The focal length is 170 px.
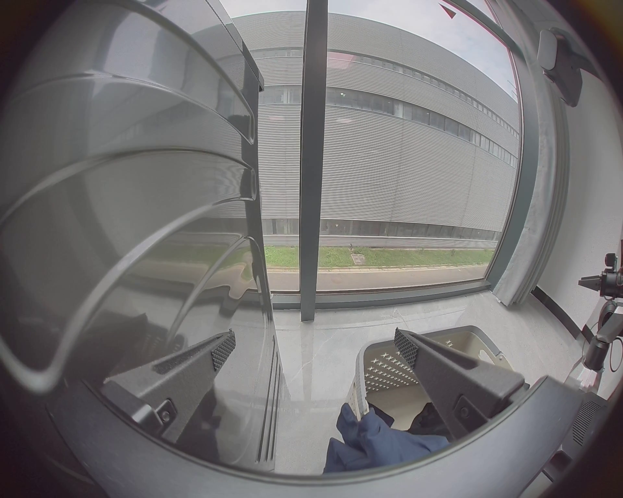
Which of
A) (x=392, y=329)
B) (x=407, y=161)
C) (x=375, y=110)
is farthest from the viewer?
(x=392, y=329)

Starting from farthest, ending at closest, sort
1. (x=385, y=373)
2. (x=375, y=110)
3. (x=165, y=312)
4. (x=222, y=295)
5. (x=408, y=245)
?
(x=408, y=245)
(x=375, y=110)
(x=385, y=373)
(x=222, y=295)
(x=165, y=312)

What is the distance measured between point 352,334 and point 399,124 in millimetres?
960

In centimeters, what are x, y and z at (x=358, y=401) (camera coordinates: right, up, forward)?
(8.1, -26.2, 22.0)

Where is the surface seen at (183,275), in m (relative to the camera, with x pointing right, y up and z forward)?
(-0.084, -0.017, 0.094)

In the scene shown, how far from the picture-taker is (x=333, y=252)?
818 millimetres

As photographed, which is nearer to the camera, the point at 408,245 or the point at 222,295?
the point at 222,295

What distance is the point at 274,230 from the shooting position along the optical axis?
2.370ft

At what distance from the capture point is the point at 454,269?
928 mm

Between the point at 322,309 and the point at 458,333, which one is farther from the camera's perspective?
the point at 322,309

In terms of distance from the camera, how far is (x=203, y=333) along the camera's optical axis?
0.365ft

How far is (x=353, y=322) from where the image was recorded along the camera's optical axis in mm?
785

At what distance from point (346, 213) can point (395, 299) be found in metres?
0.569

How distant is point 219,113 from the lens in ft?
0.385

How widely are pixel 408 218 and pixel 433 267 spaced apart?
16.29 inches

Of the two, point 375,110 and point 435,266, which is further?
point 435,266

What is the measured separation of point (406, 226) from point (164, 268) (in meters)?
0.904

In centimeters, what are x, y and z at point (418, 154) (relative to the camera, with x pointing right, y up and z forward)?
(48.5, 42.8, 62.1)

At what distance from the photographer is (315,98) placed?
1.321 ft

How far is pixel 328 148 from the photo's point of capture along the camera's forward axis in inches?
24.08

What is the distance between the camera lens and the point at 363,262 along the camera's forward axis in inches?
33.65

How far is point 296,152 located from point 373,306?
84.6 cm

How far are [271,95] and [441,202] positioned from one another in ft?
3.022
